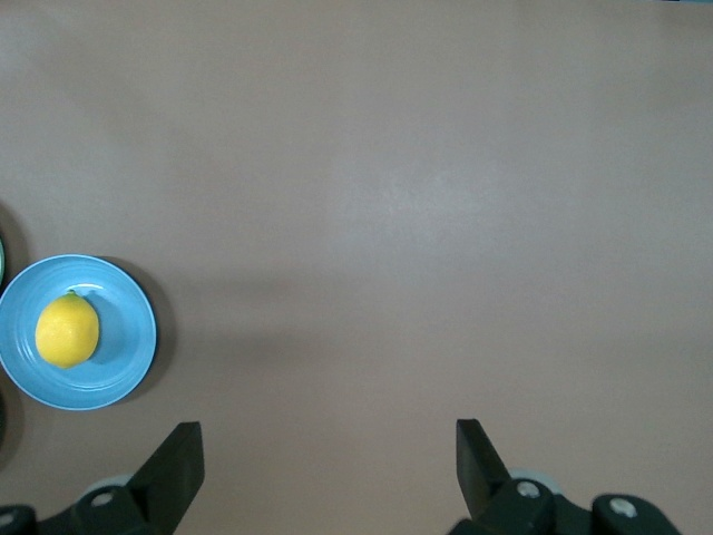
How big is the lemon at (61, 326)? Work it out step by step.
Actual span: about 7.5 cm
Opposite edges: (44, 309), (90, 355)
Span in the image = sqrt((90 - 44)^2 + (355 - 309)^2) = 65 px
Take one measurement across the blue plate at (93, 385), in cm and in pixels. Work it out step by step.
Actual span: about 19.4 cm
Opposite edges: (78, 255), (78, 409)
Span in the image = 409 - 255 = 154 px
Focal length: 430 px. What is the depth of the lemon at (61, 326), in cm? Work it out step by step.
Depth = focal length * actual span / span in the image = 430 * 7.5 / 65 = 49.6 cm
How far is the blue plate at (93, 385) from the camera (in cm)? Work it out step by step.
Depth = focal length * actual span / span in the image = 430 * 19.4 / 154 = 54.2 cm
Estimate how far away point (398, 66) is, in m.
0.539
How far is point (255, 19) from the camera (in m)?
0.531
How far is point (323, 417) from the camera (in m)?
0.571
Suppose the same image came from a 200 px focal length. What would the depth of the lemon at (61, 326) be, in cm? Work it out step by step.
Depth = focal length * actual span / span in the image = 200 * 7.5 / 65 = 23.1 cm
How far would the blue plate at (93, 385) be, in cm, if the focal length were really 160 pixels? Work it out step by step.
Depth = focal length * actual span / span in the image = 160 * 19.4 / 154 = 20.2 cm
